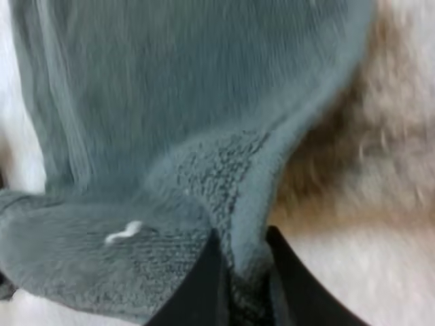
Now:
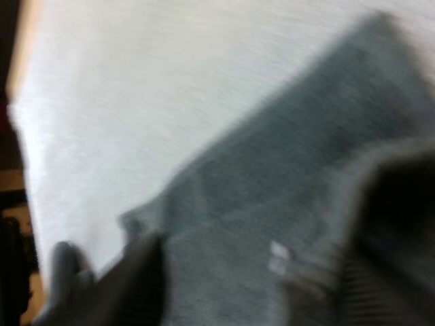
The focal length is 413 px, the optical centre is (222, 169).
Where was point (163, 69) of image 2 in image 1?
out of view
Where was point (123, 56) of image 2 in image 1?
out of view
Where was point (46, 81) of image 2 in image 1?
out of view
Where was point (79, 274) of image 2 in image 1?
out of view
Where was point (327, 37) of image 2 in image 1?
out of view
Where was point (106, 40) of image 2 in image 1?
out of view
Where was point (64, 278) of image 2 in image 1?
out of view
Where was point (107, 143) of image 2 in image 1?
out of view
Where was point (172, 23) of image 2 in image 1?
out of view
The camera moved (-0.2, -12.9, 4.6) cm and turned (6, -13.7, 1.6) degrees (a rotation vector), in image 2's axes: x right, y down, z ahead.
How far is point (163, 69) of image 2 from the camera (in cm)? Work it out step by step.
In image 1: out of view, so can't triangulate
Estimated depth ≈ 27.4 cm
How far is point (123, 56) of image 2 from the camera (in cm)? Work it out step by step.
In image 1: out of view, so can't triangulate
Estimated depth ≈ 32.1 cm
